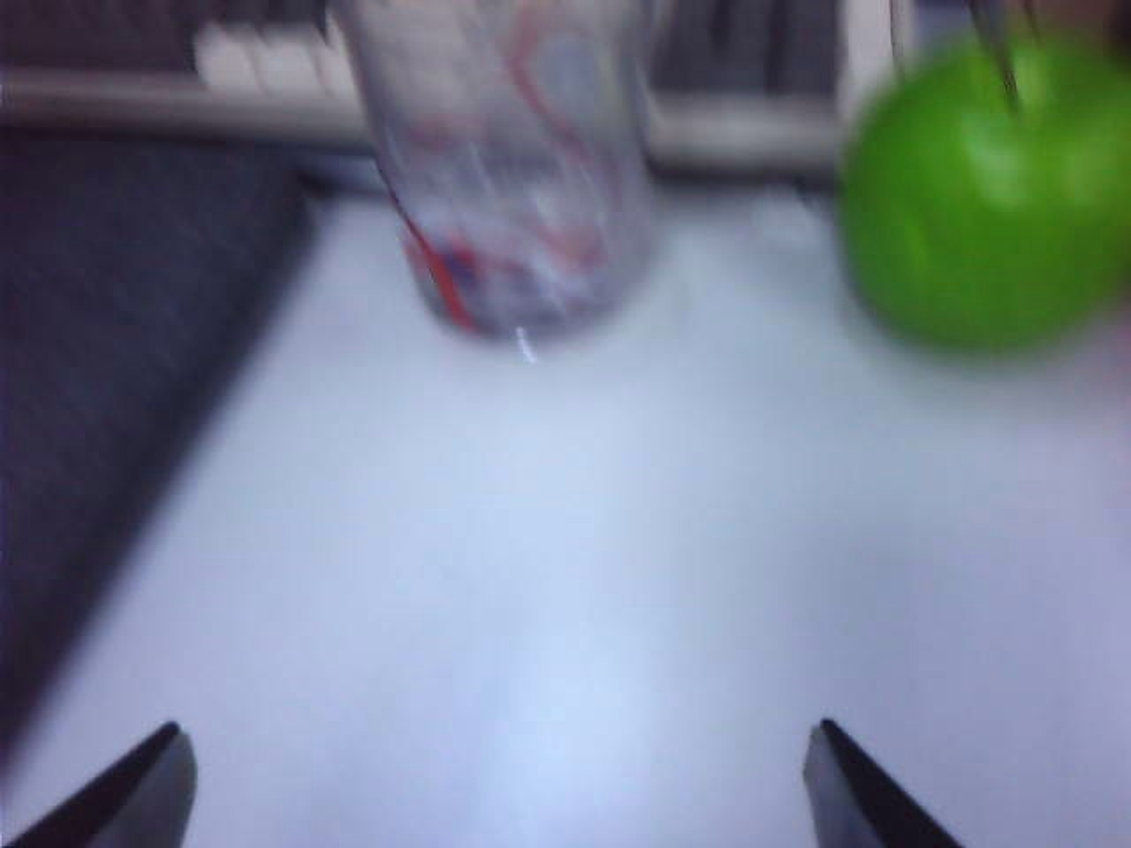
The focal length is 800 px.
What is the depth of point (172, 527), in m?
0.204
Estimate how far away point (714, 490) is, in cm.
20.5
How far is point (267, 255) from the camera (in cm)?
25.0
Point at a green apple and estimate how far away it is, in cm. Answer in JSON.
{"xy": [986, 202], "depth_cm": 18.7}
